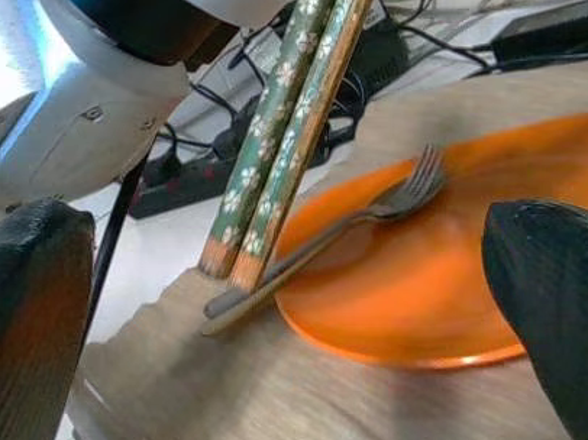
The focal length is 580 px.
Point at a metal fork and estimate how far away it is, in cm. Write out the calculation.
Location: (414, 190)
Opposite edges: (203, 334), (443, 163)
Span in pixels = √((443 − 203)² + (334 − 163)²) = 295 px
Actual span ≈ 19.5 cm
Depth = focal length × actual span ÷ span in pixels = 580 × 19.5 ÷ 295 = 38.3 cm
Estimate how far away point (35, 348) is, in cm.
7.4
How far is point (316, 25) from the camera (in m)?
0.100
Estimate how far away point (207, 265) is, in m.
0.111
